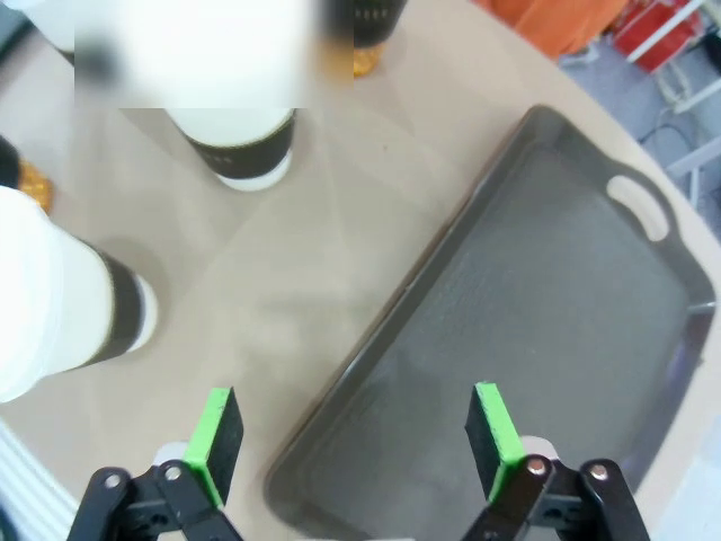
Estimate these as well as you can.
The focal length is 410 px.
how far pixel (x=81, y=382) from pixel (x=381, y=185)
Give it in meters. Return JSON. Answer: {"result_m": 0.28}
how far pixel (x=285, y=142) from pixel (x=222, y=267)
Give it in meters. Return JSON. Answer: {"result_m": 0.10}
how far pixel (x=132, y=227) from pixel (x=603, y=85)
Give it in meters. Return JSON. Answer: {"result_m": 2.04}
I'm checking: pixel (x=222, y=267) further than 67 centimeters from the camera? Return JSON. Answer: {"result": false}
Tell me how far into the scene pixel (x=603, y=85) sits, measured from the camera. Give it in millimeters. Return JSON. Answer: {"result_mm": 1544}
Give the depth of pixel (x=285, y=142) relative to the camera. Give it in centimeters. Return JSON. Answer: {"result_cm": 24}
